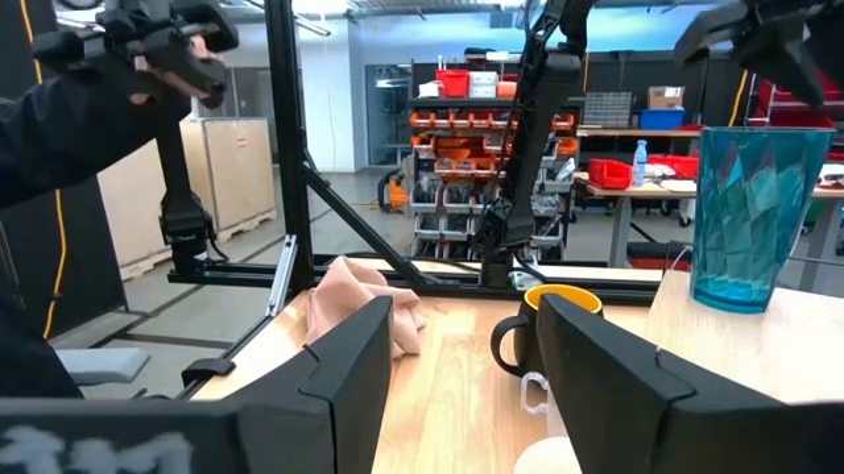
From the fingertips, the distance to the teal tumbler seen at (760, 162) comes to 351 millimetres.
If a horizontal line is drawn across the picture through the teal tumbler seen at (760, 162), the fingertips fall below it.
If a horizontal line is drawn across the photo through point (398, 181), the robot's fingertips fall below it.
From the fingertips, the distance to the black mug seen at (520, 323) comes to 388 millimetres.
